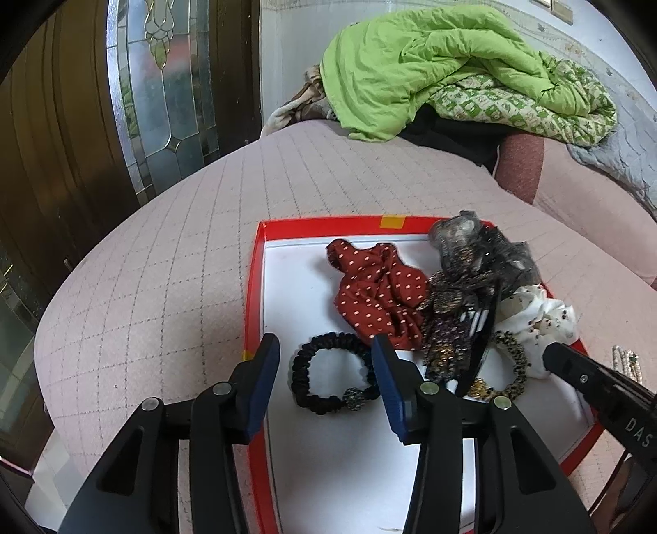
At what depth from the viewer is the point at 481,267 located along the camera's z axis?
177 mm

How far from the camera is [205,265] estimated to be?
217 mm

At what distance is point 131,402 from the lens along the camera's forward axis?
0.121 m

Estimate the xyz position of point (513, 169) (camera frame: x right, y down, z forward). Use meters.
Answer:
(0.442, -0.249, 0.439)

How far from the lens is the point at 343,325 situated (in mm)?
175

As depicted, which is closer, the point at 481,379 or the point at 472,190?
the point at 481,379

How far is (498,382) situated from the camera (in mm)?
140

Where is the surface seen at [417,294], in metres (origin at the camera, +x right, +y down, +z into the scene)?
(0.061, 0.013, 0.160)

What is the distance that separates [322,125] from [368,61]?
20.5 centimetres

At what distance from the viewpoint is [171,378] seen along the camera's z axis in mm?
138

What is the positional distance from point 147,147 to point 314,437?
2.589 feet

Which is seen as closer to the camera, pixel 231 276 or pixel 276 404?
pixel 276 404

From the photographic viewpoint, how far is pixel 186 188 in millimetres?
340

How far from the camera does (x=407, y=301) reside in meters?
0.160

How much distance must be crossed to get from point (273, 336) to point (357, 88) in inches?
21.61

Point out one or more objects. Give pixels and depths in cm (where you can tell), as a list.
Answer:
- red-rimmed tray (254, 287): 17.3 cm
- black hair tie (332, 380)
- quilted pink bed cover (164, 267): 21.2 cm

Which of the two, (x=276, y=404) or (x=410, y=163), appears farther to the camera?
(x=410, y=163)

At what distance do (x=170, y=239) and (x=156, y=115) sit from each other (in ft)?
1.890
